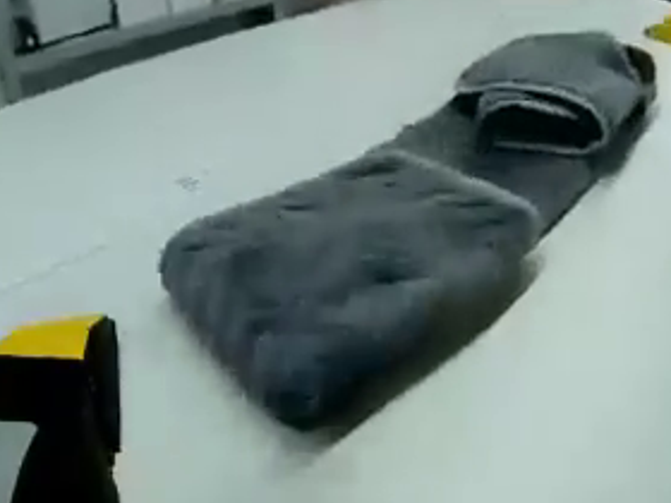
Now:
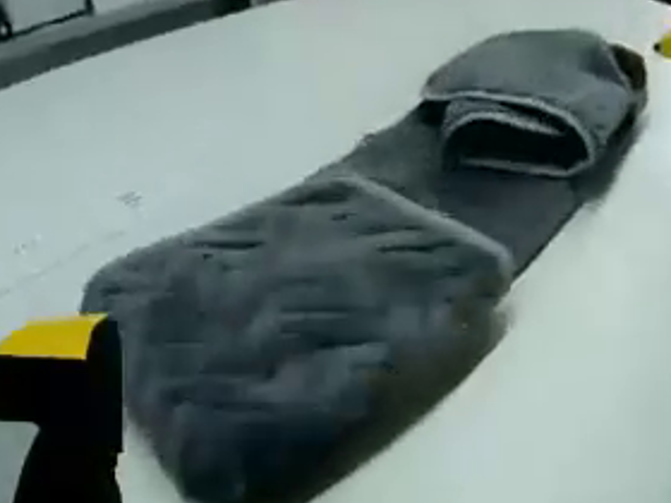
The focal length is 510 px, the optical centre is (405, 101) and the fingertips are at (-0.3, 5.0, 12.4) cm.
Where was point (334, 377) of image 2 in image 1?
[396, 305]
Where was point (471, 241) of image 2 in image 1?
[505, 200]
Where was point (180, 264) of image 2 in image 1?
[256, 223]
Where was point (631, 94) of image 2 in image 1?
[641, 88]
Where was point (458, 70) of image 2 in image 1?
[488, 66]
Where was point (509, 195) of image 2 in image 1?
[535, 169]
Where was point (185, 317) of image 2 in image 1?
[263, 265]
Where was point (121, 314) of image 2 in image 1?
[200, 269]
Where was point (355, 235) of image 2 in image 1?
[405, 198]
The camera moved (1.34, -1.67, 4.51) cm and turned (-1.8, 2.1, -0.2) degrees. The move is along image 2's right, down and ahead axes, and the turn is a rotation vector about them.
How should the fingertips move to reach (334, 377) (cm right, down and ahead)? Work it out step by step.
In image 1: (396, 305)
Lens distortion: too large to triangulate
Depth by eye ~ 14.6 cm
Right of the camera ~ -2.3 cm
Down from the camera ~ 8.9 cm
From the fingertips = (right, down, depth) - fingertips = (-2.3, 8.9, 14.6) - (-0.3, 5.0, 12.4) = (-2.0, 3.9, 2.2) cm
Between the fingers? no
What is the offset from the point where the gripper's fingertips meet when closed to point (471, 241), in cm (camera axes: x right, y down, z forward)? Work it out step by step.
In image 1: (505, 200)
Lens distortion: small
Without the rotation = (505, 200) rotated by (1.8, -2.1, 0.2) degrees = (485, 183)
Disparity in y = 183 - 241 = -58 px
Pixels from centre = 183 - 101 = 82 px
Depth = (focal length * move down - pixels from centre * move ahead) / disparity = (510 * (-1.67) - 82 * 4.51) / (-58) = (-851.7 - 369.82) / (-58) = -1221.52 / (-58) = 21.1 cm
Right of the camera ~ 2.8 cm
Down from the camera ~ 6.0 cm
From the fingertips = (right, down, depth) - fingertips = (2.8, 6.0, 21.1) - (-0.3, 5.0, 12.4) = (3.1, 1.0, 8.7) cm
Between the fingers? no
